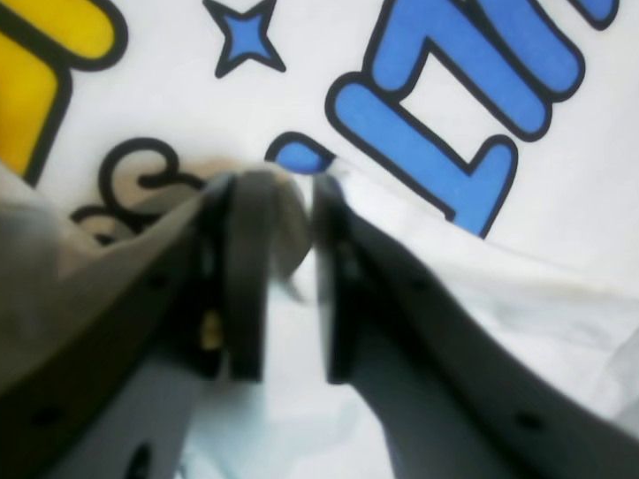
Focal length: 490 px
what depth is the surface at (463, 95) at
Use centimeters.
about 15.3 cm
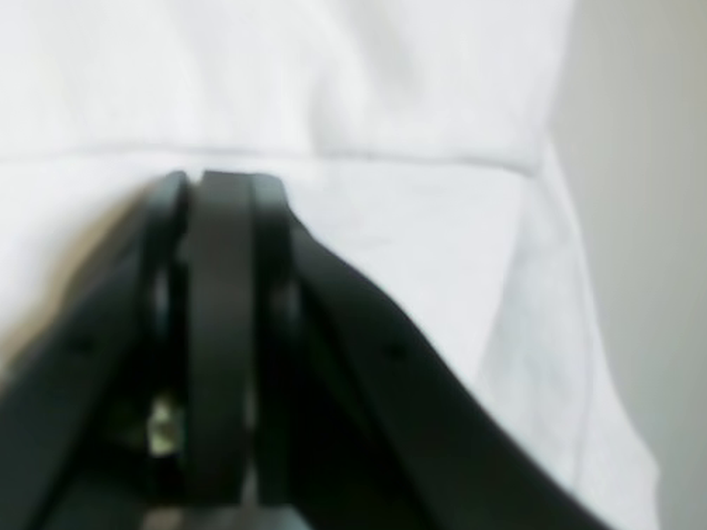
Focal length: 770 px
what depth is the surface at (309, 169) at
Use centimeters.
about 13.7 cm
